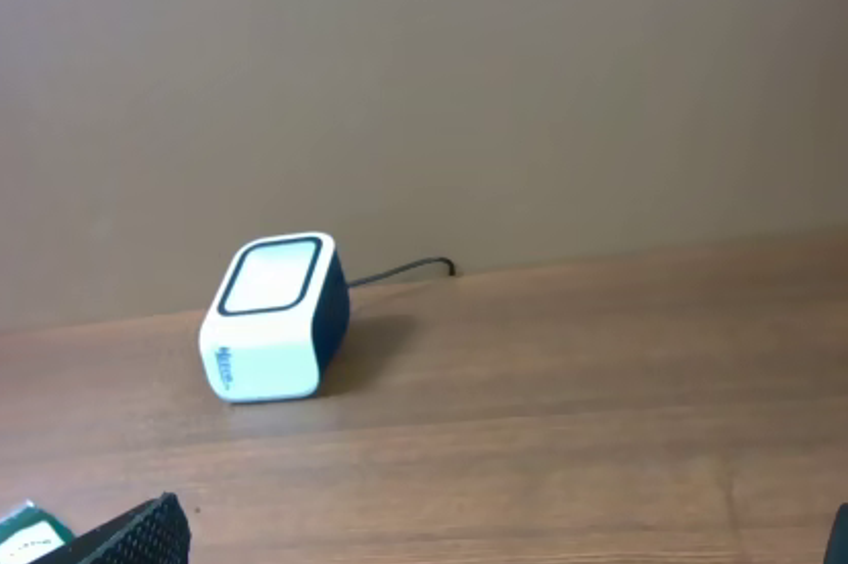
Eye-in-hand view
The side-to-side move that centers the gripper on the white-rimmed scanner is 16.8 cm to the left.
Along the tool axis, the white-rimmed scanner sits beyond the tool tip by 35.7 cm.
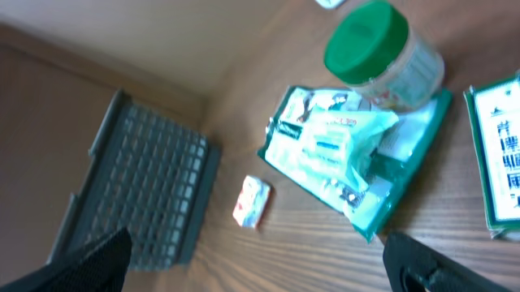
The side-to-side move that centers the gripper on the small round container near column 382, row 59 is 8.9 cm to the right.
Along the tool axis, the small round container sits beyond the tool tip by 12.5 cm.
